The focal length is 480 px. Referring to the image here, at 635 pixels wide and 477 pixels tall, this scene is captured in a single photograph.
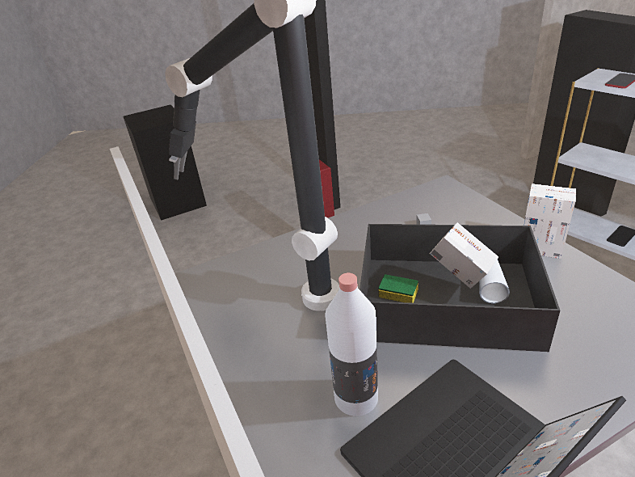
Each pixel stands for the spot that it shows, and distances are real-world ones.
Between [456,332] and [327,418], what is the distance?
329 millimetres

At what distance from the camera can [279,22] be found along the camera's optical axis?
2.663 feet

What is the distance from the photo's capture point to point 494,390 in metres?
0.942

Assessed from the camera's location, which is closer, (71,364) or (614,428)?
(614,428)

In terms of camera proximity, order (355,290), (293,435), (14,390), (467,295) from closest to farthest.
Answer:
(355,290), (293,435), (467,295), (14,390)

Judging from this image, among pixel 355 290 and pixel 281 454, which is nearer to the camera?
pixel 355 290

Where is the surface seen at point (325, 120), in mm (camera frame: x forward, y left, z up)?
(2718, -43, 667)

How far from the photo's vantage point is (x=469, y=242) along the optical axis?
1.112m

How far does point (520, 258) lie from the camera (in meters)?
1.248

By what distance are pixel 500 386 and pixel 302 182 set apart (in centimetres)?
57.3

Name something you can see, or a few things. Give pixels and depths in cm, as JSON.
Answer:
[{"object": "box", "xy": [550, 217], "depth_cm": 121.1}, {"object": "sponge", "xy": [398, 289], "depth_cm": 117.3}, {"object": "cup", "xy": [494, 289], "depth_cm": 117.0}]

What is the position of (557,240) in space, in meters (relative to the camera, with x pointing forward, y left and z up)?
(1.239, -0.615, -0.005)

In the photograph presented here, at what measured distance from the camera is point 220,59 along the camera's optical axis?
1000mm

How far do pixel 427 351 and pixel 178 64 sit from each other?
85.8 cm

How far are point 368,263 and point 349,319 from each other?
46.2 cm

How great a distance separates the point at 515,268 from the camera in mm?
1247

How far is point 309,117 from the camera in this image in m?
0.928

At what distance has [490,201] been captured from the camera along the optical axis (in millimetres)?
1520
